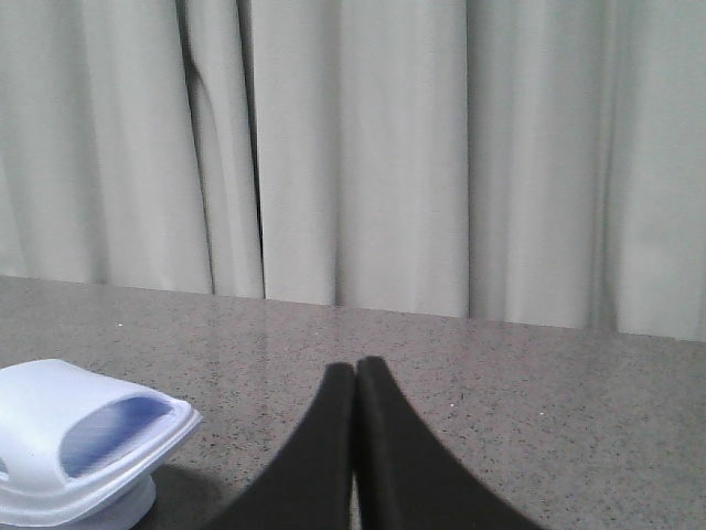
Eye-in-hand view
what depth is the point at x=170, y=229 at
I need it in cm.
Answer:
72.0 cm
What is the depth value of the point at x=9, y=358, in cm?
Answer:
54.5 cm
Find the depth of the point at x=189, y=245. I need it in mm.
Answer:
722 mm
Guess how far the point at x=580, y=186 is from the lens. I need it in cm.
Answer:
59.9 cm
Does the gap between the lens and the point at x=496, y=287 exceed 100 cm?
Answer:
no
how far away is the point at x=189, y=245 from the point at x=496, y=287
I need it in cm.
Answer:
40.2 cm
